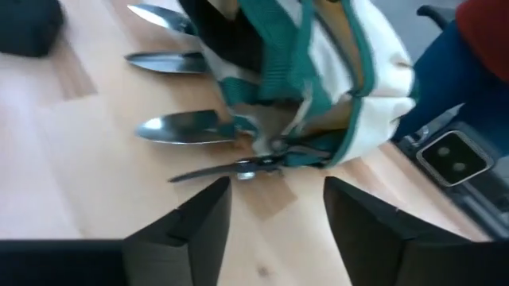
* **fingers to the silver blade at (x=163, y=62) forward along the gripper's axis:** 0.15 m
* **the bag at (x=306, y=56) side relative to gripper (left/right):** right
* **the bag at (x=306, y=56) offset from the jaw tips along pointing direction:** 0.04 m
* **Tool tip up/down in camera frame to the silver blade at (x=163, y=62):** up
